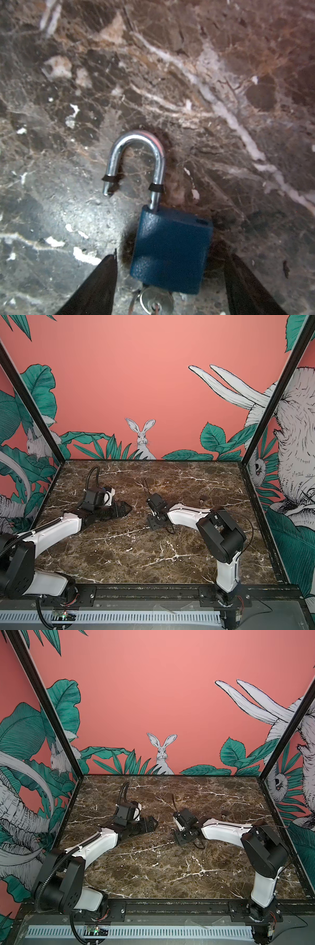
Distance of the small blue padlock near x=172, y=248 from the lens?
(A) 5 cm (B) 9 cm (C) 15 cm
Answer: B
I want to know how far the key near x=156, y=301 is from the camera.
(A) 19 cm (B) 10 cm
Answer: B
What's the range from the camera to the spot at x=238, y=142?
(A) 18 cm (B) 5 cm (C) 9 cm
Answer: C
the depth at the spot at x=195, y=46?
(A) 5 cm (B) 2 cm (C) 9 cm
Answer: C
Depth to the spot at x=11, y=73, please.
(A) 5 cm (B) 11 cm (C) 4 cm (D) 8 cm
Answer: B
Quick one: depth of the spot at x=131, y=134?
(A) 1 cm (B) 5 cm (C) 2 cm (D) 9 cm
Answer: D
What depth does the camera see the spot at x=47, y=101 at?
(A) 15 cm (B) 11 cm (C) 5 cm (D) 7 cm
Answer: B
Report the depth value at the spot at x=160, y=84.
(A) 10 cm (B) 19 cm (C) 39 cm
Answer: A
